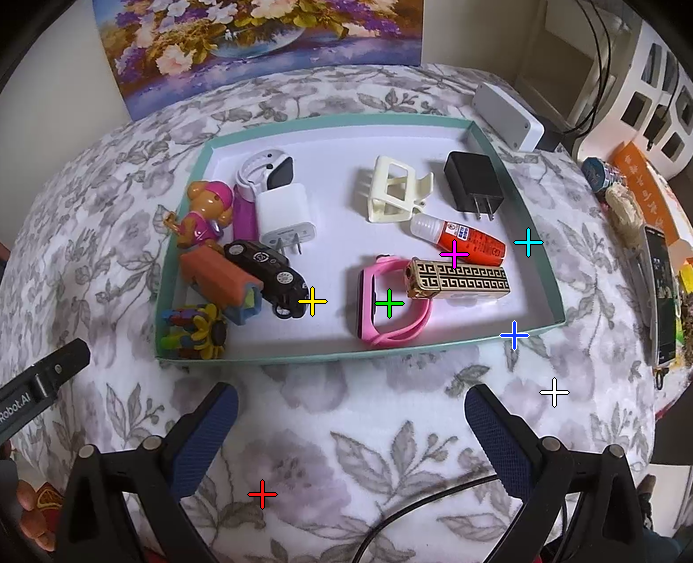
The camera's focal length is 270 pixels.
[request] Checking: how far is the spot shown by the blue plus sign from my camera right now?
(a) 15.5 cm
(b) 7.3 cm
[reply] a
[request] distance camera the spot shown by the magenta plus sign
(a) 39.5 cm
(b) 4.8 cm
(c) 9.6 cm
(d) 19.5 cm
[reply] d
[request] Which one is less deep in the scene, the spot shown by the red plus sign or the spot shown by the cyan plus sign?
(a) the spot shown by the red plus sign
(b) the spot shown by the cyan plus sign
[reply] a
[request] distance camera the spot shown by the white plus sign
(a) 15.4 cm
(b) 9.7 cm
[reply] a
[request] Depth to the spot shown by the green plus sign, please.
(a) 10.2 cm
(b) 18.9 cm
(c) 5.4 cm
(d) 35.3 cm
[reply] b
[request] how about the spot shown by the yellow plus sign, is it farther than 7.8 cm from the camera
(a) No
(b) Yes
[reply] b
